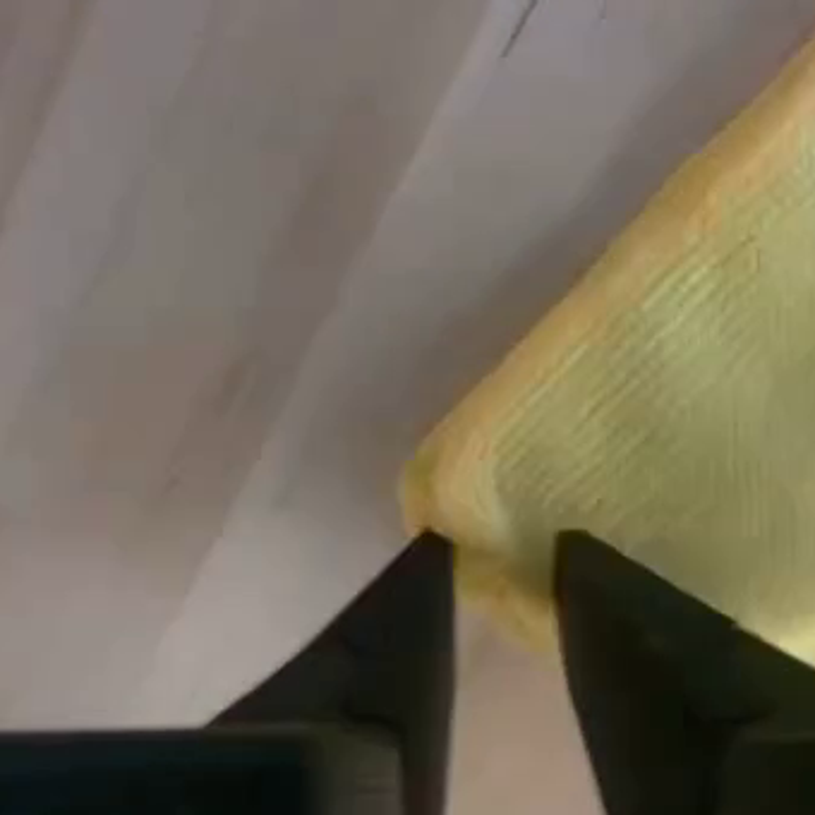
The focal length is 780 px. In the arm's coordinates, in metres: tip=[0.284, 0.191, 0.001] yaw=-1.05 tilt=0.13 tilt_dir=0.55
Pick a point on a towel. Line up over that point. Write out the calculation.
Towel: at (435, 509)
Spot straight below the gripper: (523, 545)
Gap right in the image ≈ -0.014 m
Gap up in the image ≈ 0.006 m
Image right, in the arm's axes = (cos(yaw), sin(yaw)) = (cos(-1.05), sin(-1.05)) = (0.498, -0.867)
Image up, in the arm's axes = (-sin(yaw), cos(yaw)) = (0.867, 0.498)
Move = gap right * image right + gap up * image up = -0.014 * (0.498, -0.867) + 0.006 * (0.867, 0.498) = (-0.002, 0.015) m
Target = tip + move = (0.284, 0.191) + (-0.002, 0.015) = (0.282, 0.206) m
Length of the move = sqrt((-0.002)^2 + 0.015^2) = 0.015 m
Lined up before the move (within 0.02 m)? 0.015 < 0.02, so yes
